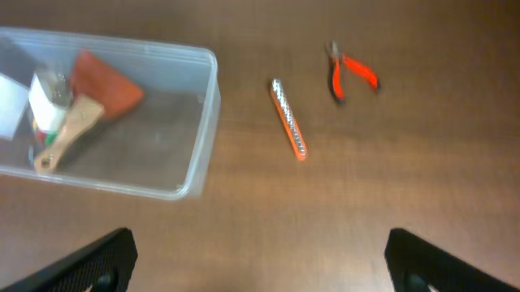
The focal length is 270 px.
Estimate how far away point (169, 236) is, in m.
0.363
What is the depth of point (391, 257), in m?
0.091
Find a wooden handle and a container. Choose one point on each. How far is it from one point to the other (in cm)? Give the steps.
Wooden handle: at (84, 116), depth ≈ 37.7 cm
Container: at (143, 158), depth ≈ 39.8 cm
Offset in the image plane ≈ 9.9 cm
Depth offset = 39.8 - 37.7 = 2.1 cm
Total distance = √(offset in the image plane² + depth offset²) = √(9.9² + 2.1²) = 10.1 cm
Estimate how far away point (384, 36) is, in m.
0.445
